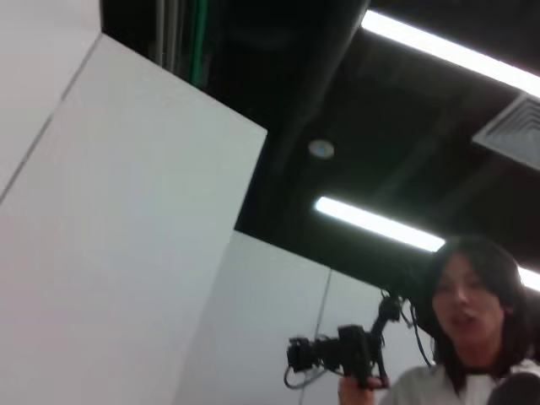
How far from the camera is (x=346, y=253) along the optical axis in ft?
15.78

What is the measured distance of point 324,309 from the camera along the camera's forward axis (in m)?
1.53

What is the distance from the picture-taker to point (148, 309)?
848 millimetres

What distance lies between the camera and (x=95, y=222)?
857mm

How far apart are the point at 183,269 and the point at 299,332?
66.9cm

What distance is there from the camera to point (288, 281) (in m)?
1.55

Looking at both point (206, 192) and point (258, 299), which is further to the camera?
point (258, 299)

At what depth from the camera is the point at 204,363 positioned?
54.19 inches

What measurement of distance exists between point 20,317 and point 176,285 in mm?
245

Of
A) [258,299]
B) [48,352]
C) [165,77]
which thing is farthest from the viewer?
[258,299]

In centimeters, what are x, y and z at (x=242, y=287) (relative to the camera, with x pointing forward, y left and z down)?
(150.3, 6.4, 24.2)

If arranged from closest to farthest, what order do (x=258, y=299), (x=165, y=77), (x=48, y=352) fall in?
(x=48, y=352) → (x=165, y=77) → (x=258, y=299)

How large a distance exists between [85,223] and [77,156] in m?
0.12

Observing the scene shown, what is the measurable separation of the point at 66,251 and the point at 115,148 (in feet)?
0.70

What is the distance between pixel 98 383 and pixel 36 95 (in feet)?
1.47

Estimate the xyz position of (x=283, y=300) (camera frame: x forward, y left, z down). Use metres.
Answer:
(1.512, -0.058, 0.283)

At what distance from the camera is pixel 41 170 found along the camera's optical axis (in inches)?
33.04

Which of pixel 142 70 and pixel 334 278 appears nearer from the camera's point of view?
pixel 142 70

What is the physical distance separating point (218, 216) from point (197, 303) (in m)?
0.17

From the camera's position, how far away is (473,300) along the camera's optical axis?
3.017 ft

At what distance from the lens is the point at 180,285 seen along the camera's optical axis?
35.06 inches

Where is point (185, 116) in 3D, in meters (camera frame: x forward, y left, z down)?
(1.038, 0.160, -0.178)

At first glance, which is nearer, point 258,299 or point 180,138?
point 180,138
